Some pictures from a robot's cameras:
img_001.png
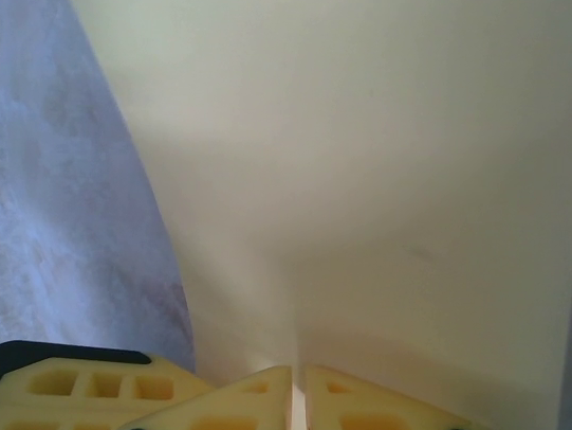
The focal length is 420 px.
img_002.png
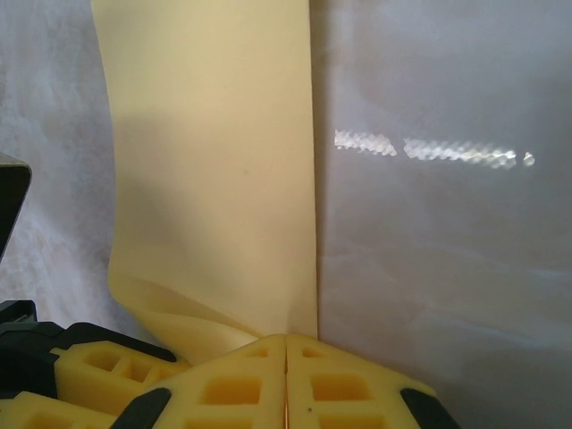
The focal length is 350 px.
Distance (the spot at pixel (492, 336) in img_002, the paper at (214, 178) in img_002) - 7 centimeters.
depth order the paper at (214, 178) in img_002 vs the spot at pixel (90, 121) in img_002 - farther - The spot at pixel (90, 121) in img_002.
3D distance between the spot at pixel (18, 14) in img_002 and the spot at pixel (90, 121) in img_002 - 8 centimeters.
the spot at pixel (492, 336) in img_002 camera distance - 6 centimeters.
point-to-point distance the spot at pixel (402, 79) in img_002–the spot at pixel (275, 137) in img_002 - 3 centimeters.
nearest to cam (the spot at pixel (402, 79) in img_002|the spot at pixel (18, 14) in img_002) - The spot at pixel (402, 79) in img_002.
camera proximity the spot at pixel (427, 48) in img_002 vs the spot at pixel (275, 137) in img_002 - The spot at pixel (427, 48) in img_002.
